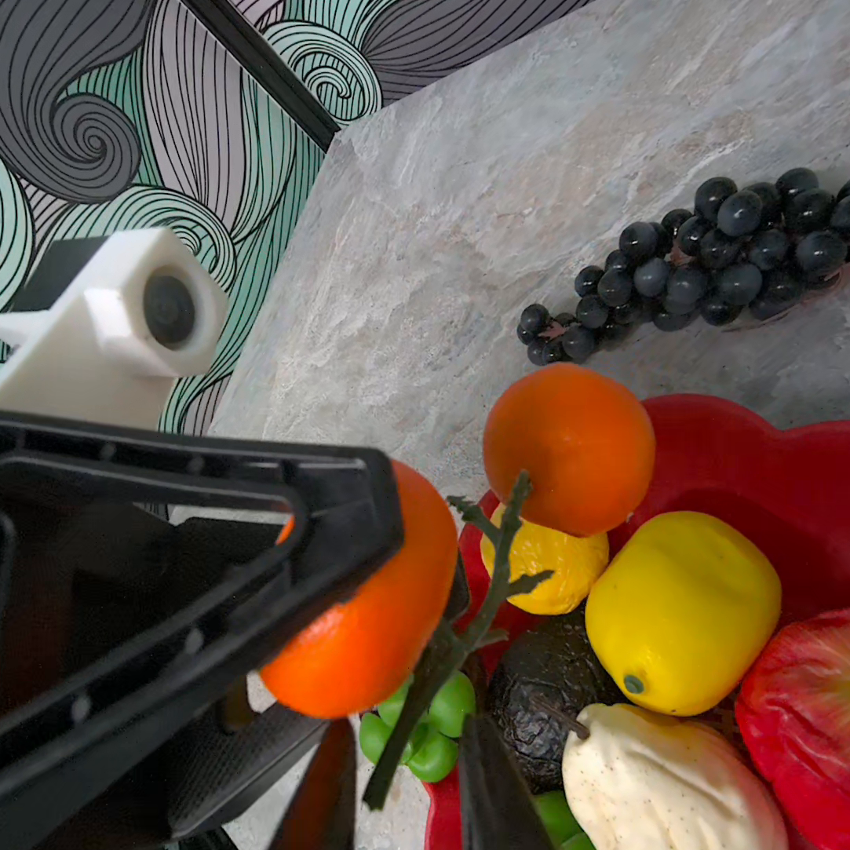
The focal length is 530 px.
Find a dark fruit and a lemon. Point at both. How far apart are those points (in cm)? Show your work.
Dark fruit: pixel (742, 208), depth ~ 24.0 cm
Lemon: pixel (684, 600), depth ~ 18.5 cm
Offset in the image plane ~ 16.1 cm
Depth offset = 24.0 - 18.5 = 5.5 cm
Total distance = sqrt(offset in the image plane**2 + depth offset**2) = sqrt(16.1**2 + 5.5**2) = 17.0 cm
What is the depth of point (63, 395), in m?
0.134
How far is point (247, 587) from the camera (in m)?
0.074
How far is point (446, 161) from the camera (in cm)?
53.3
